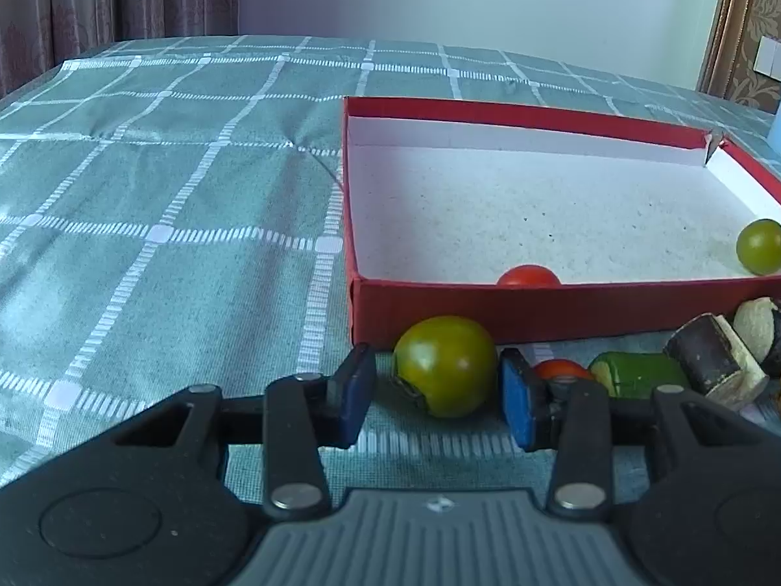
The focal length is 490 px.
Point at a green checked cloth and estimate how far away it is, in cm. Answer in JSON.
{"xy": [137, 223], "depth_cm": 21.5}
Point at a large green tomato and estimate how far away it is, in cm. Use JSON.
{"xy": [447, 355], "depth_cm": 13.8}
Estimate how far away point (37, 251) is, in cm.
18.3
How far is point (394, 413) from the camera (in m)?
0.153
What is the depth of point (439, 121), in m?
0.320
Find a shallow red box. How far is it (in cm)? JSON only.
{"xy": [458, 193], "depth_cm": 27.8}
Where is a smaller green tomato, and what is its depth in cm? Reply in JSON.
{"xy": [764, 249], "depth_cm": 24.1}
